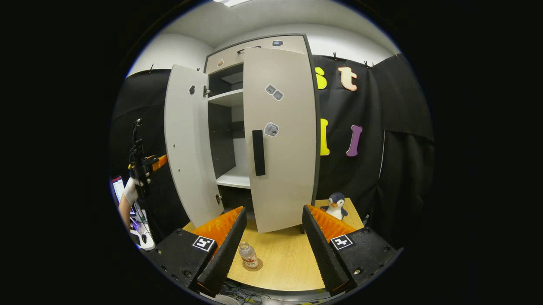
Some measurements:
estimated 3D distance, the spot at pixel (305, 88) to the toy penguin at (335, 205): 658 mm
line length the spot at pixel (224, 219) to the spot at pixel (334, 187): 1095 mm
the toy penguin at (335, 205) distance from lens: 587 mm
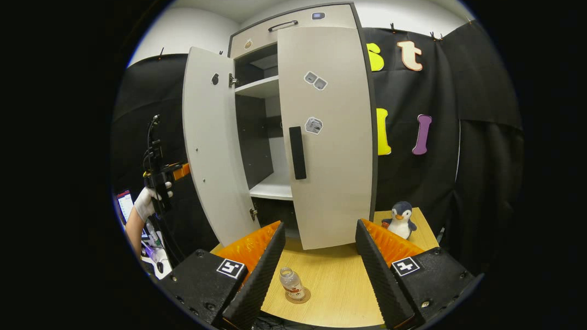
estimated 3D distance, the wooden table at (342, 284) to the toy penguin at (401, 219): 400 mm
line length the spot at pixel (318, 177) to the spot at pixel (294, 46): 462 mm
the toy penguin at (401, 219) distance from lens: 556 mm
